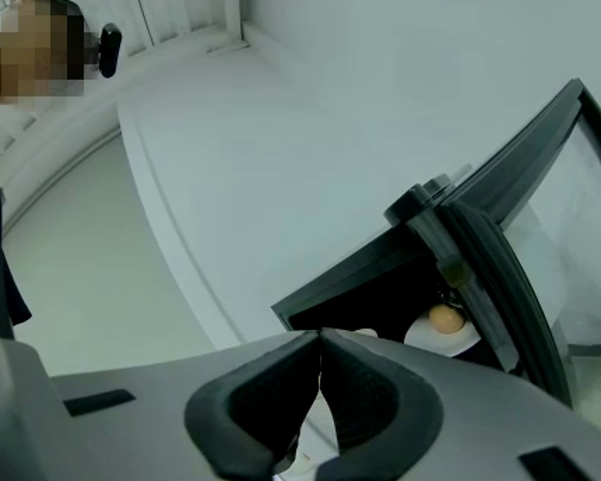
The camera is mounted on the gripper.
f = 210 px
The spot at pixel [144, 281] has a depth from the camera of 0.91 m.
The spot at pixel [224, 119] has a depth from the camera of 1.05 m.
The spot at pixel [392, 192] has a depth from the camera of 0.96 m.
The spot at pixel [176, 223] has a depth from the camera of 0.89 m.
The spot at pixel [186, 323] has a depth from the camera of 0.87 m.
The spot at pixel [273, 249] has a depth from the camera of 0.88 m.
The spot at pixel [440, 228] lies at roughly 0.10 m from the camera.
